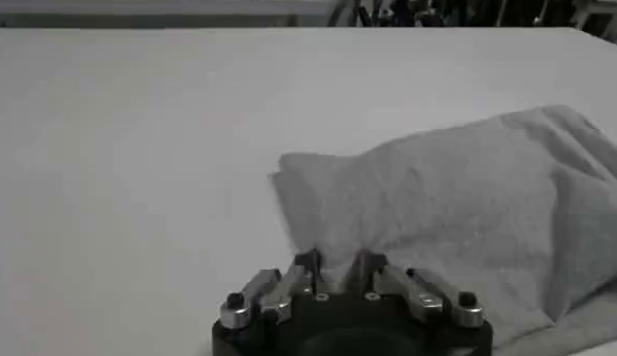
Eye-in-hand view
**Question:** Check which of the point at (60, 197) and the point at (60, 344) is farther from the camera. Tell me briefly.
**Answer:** The point at (60, 197), by depth.

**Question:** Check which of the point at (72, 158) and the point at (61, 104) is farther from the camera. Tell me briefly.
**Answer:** The point at (61, 104), by depth.

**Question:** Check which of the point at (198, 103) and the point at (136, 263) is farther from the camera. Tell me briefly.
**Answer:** The point at (198, 103), by depth.

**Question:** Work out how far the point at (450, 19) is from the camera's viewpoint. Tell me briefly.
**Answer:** Depth: 1.349 m.

